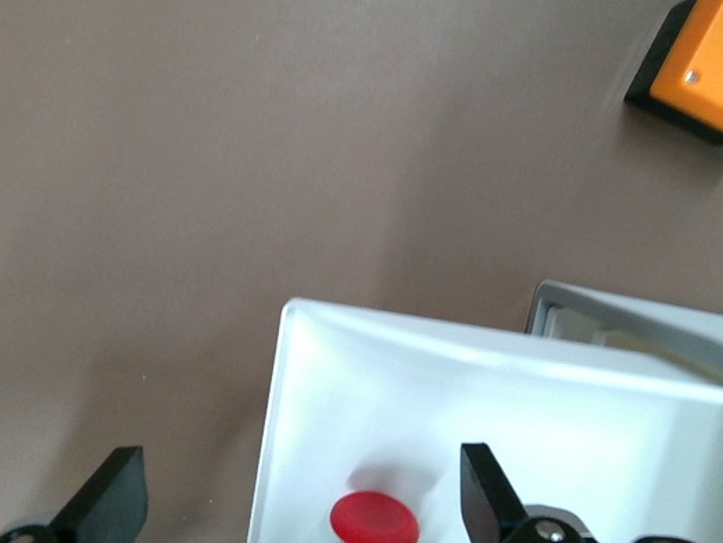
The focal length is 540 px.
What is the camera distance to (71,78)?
1.180ft

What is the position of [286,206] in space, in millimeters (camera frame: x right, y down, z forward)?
(-54, -47, 381)

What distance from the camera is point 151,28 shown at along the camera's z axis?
357 millimetres

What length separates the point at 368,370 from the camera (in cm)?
23.6

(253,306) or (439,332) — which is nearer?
(439,332)

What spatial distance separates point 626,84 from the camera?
376 mm

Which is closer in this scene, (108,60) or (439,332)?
(439,332)

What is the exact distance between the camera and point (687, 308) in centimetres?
40.5

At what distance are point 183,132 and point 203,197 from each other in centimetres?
4.7

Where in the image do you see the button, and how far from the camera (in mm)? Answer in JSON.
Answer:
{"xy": [372, 524], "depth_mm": 232}

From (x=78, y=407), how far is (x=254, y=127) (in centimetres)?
24.9

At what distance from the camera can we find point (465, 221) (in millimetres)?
388

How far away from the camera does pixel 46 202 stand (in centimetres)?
37.3

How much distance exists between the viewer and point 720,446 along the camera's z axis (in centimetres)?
23.4

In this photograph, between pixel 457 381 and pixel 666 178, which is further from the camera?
pixel 666 178

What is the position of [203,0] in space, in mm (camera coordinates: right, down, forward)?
(-108, -185, 355)

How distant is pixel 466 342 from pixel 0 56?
0.37 metres

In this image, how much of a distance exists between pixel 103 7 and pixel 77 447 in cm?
32.3
